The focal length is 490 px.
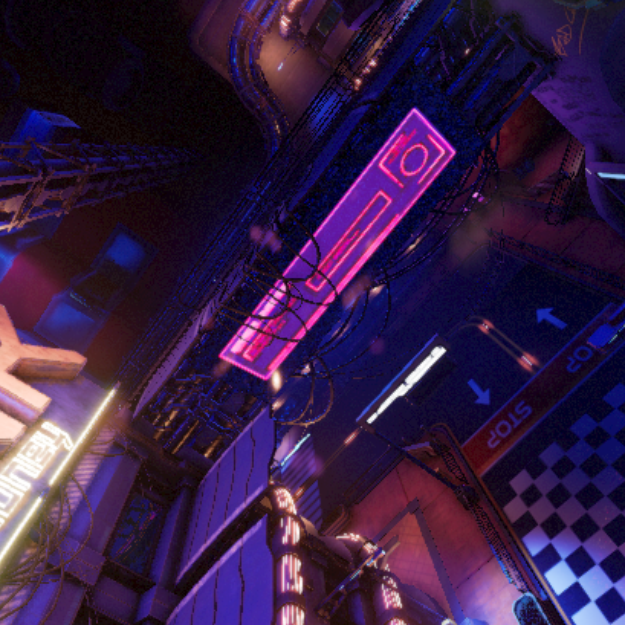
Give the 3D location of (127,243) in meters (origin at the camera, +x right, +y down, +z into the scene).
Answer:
(-20.83, -7.60, 53.80)

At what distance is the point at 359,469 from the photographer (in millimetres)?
33932

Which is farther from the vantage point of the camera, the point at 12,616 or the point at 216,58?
the point at 216,58

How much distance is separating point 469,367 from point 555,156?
62.6 ft

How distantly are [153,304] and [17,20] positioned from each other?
31305 millimetres

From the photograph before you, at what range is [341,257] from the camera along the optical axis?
2002cm

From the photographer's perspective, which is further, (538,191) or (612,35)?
(538,191)

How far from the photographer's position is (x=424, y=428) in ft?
95.1

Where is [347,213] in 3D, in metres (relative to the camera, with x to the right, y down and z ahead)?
(1.28, -3.79, 19.17)

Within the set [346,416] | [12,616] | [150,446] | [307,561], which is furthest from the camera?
[346,416]

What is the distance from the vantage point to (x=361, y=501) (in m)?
31.0

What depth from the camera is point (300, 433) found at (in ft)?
151

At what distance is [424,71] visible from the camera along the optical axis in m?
17.6

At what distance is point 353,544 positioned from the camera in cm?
2093

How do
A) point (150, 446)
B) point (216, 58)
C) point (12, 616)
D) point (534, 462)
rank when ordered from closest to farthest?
point (12, 616), point (150, 446), point (534, 462), point (216, 58)

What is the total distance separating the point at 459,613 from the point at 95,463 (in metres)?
16.3

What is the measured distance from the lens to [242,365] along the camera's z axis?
21035 mm

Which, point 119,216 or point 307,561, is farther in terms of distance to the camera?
point 119,216

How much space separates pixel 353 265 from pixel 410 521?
14.9m

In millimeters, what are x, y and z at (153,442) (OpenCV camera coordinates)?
(-5471, 4463, 16207)

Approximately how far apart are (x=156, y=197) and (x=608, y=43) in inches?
1753

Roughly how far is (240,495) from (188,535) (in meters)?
2.90

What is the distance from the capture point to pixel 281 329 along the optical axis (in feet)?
68.1
